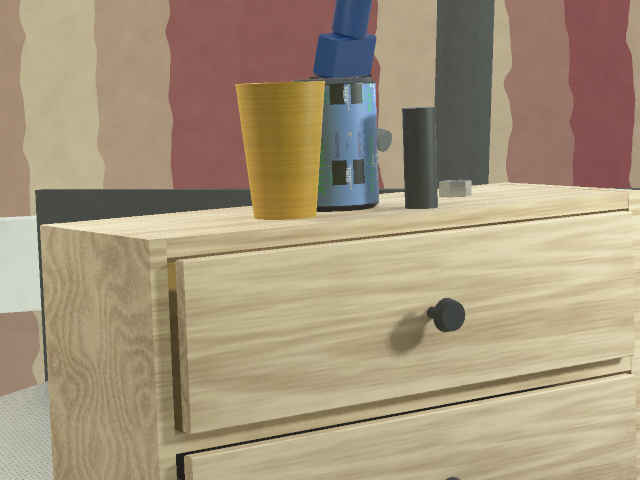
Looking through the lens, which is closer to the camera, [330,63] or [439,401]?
[439,401]

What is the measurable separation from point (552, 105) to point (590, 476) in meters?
2.868

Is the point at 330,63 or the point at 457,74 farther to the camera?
the point at 330,63

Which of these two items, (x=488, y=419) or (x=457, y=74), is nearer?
(x=488, y=419)

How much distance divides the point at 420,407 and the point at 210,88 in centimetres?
269.9

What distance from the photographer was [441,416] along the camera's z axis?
53.85 inches

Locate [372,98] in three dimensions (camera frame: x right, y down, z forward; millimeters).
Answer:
(44, -118, 1402)

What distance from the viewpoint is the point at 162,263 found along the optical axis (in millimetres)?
1222

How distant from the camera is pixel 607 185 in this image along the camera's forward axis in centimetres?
432.7

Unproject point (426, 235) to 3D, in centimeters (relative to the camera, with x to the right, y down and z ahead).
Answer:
(8.6, -0.4, 134.6)

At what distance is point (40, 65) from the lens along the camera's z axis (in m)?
3.879

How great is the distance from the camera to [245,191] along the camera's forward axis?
220.3 centimetres

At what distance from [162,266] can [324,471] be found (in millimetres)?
216

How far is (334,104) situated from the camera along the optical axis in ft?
4.533

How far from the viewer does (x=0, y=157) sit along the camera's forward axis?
3871mm

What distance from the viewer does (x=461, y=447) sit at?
138.2 centimetres

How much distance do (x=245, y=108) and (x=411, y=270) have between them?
18.5cm
